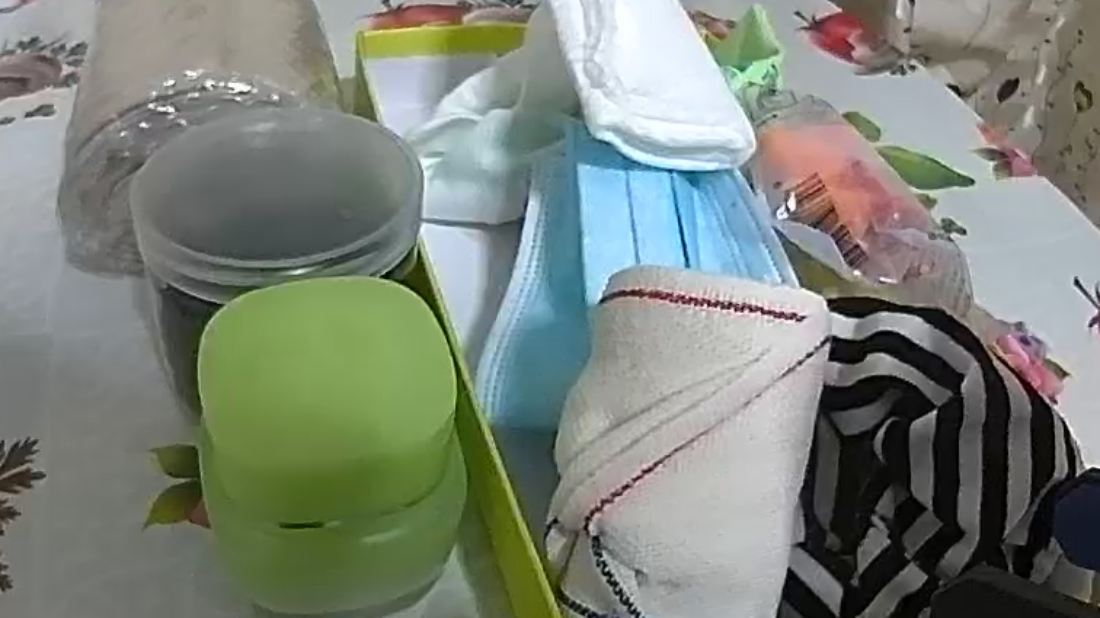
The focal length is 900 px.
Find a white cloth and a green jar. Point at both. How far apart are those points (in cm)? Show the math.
White cloth: pixel (694, 403), depth ≈ 15.0 cm
Green jar: pixel (331, 455), depth ≈ 15.2 cm
Gap across the image ≈ 6.3 cm
Depth gap = 15.2 - 15.0 = 0.2 cm
Straight-line distance = √(gap across the image² + depth gap²) = √(6.3² + 0.2²) = 6.3 cm
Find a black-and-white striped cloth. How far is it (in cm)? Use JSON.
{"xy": [936, 455], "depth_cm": 16.3}
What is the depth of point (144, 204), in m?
0.19
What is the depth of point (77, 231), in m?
0.24
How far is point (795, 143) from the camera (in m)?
0.22
